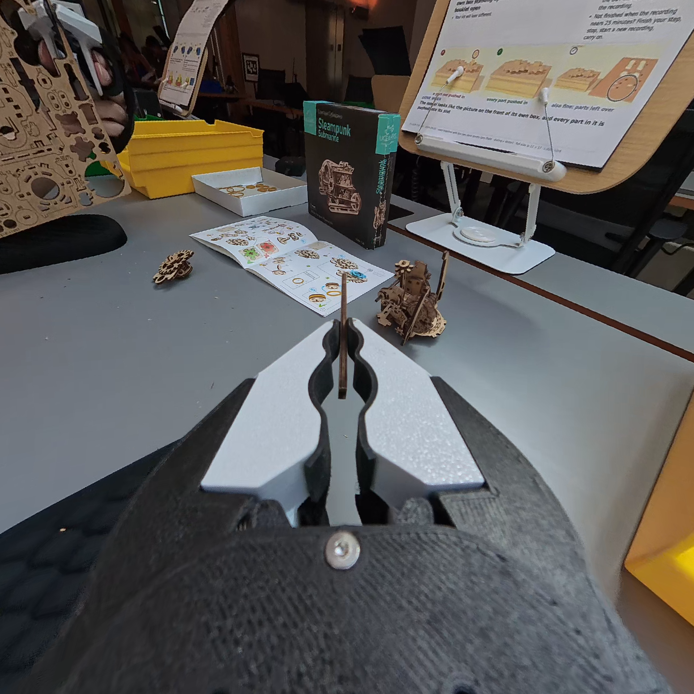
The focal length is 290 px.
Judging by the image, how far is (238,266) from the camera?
15.86 inches

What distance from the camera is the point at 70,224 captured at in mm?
422

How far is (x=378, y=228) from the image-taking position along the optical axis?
0.447 m

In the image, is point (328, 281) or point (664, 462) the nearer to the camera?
point (664, 462)

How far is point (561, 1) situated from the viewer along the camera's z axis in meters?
0.320

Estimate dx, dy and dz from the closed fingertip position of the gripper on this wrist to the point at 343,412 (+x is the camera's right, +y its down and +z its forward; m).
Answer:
(-0.001, 0.066, 0.082)

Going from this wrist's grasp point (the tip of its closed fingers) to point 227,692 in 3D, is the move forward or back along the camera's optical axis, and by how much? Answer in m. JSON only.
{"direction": "back", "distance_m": 0.116}

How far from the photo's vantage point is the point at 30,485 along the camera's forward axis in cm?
18.2

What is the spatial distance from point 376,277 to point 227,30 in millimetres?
5624

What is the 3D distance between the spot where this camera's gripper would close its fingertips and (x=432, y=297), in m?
0.176

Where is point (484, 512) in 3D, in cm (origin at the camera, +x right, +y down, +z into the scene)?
(2.8, 3.4, 5.9)

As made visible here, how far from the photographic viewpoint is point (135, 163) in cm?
52.9

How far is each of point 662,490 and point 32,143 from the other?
24.42 inches

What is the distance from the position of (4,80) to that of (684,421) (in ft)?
2.235

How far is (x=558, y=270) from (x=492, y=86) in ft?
0.887

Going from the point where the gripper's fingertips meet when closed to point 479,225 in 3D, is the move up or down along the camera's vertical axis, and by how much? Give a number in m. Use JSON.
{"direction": "up", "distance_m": 0.220}

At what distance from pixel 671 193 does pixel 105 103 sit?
4.571 ft

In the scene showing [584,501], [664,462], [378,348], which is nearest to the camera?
[378,348]

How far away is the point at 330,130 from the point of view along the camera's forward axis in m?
0.429

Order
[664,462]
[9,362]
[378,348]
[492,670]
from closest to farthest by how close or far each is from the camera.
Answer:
[492,670], [378,348], [664,462], [9,362]

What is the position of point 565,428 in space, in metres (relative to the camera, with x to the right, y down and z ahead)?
(0.178, 0.066, 0.238)

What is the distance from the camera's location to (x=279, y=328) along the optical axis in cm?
31.0

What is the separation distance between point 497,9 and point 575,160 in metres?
0.227

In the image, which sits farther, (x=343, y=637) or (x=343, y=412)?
(x=343, y=412)

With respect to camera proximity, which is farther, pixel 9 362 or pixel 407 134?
pixel 407 134

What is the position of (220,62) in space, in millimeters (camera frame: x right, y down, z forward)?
(-1776, -3990, 4082)

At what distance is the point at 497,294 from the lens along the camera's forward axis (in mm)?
389
